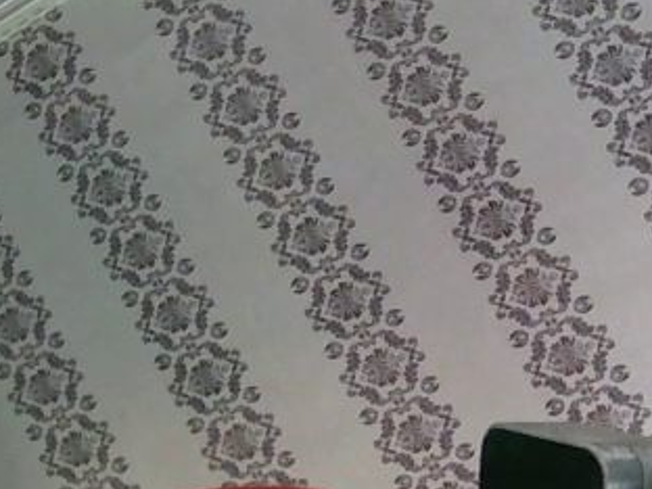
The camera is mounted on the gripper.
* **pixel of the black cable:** Black cable not visible
* **the patterned wall at column 592, row 141 ↔ pixel column 115, row 278 distance:** 40.2cm
